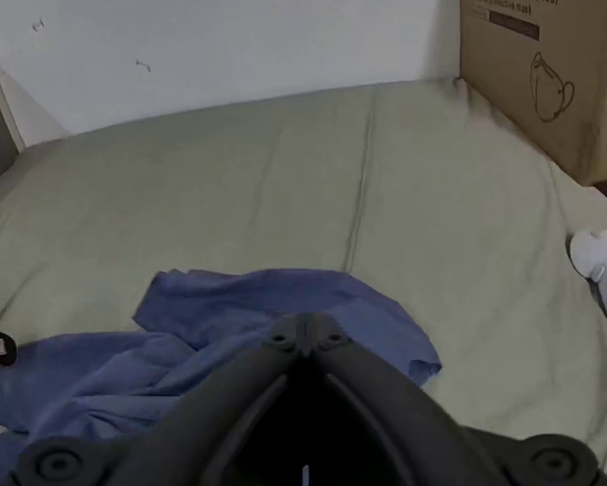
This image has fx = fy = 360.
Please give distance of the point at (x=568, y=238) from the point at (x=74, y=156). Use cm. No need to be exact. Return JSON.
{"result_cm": 112}
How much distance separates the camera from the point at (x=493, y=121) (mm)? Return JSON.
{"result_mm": 675}
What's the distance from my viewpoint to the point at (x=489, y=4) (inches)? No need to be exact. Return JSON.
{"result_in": 25}
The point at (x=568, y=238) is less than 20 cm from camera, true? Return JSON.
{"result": false}
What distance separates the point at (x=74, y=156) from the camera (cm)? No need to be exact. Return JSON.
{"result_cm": 85}
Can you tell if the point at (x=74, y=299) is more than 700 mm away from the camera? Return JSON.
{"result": false}
